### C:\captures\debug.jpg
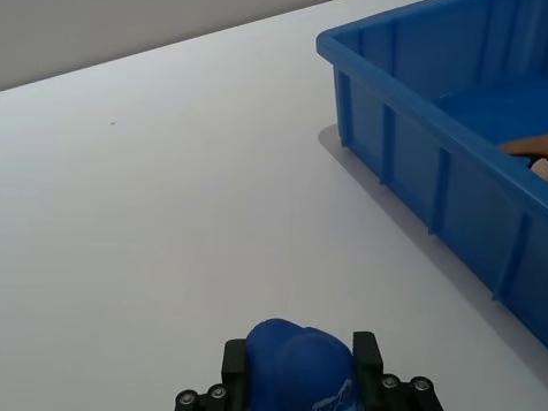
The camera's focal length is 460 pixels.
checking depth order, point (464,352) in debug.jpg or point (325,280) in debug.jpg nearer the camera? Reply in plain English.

Pretty sure it's point (464,352) in debug.jpg.

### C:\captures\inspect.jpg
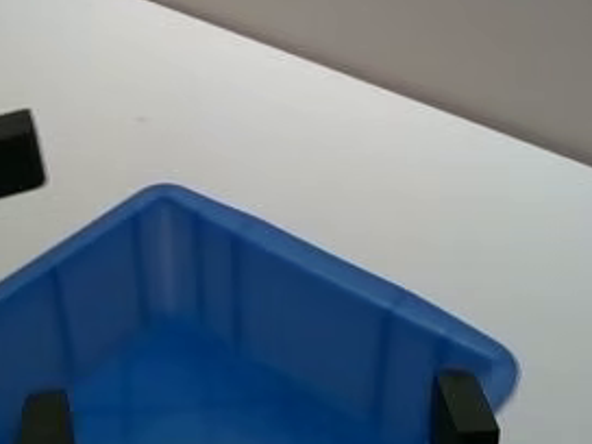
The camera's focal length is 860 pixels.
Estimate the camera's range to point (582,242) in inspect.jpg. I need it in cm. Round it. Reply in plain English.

I'd estimate 47 cm.

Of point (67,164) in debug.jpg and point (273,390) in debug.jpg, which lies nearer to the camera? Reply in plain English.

I'd say point (273,390) in debug.jpg.

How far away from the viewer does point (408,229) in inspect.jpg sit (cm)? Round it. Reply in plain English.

Depth: 48 cm.

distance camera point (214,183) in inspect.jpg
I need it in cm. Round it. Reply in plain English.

Approximately 51 cm.

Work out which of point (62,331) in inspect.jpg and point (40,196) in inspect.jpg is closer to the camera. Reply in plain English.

Point (62,331) in inspect.jpg, by the look of it.

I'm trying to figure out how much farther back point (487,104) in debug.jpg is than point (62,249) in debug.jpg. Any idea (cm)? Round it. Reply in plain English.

The gap is 5 cm.

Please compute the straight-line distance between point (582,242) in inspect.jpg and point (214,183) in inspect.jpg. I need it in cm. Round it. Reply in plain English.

Somewhere around 21 cm.

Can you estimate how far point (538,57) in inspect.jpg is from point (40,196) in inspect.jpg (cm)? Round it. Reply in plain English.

31 cm

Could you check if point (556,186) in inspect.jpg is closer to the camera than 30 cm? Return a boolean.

False

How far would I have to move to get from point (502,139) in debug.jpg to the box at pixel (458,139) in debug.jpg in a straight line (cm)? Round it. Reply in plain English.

Approximately 12 cm.

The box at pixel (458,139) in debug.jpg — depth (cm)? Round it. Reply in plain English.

Close to 16 cm.

